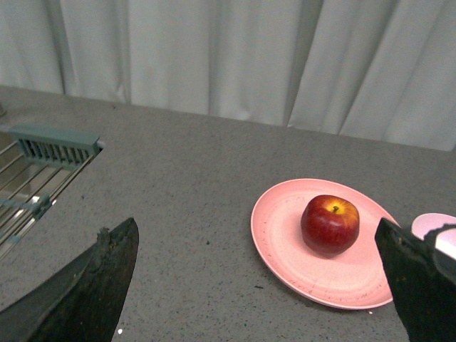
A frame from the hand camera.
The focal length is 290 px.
If the gripper swept sideways toward the apple at pixel (330, 220), which of its sides, right or left, would the gripper reach last, as seen from the camera?
right
Does hugging the left side of the frame give more or less clearance from the plate at pixel (349, 281) than hugging the right side?
more
Compared with panning left, does panning the camera right carry more or less chance of the plate at pixel (349, 281) blocking the middle of the view?
more
Scanning the gripper left-to-right across the camera view, does it line up with the apple at pixel (330, 220) after or before crossing where it is now?
after
